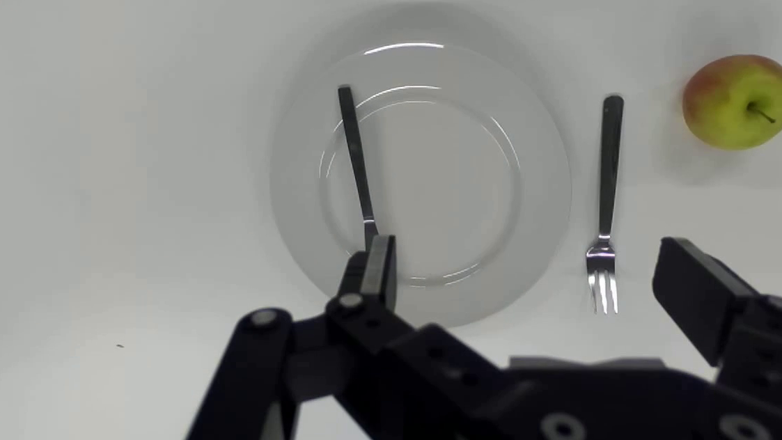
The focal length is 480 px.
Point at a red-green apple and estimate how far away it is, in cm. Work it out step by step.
Pixel: (735, 105)
Opposite edges: (738, 55), (738, 150)
Span in pixels = 150 - 55 = 95 px
Physical span ~ 6.5 cm
Distance from the camera = focal length * physical span / span in pixels = 480 * 6.5 / 95 = 32.8 cm
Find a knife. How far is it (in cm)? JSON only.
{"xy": [355, 147], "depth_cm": 39.2}
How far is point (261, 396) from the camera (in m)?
0.083
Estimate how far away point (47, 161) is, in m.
0.450
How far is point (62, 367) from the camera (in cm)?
52.0
